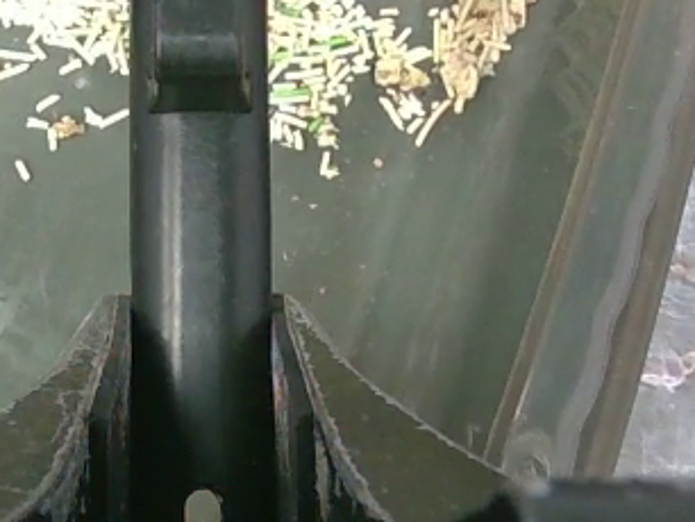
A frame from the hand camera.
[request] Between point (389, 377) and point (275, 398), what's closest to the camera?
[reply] point (275, 398)
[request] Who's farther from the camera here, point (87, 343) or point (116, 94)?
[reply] point (116, 94)
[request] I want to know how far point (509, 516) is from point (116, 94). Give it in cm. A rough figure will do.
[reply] 21 centimetres
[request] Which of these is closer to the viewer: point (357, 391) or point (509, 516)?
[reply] point (509, 516)
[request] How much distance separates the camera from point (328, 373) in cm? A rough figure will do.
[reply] 11 centimetres
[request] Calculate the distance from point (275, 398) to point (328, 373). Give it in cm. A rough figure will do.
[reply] 2 centimetres
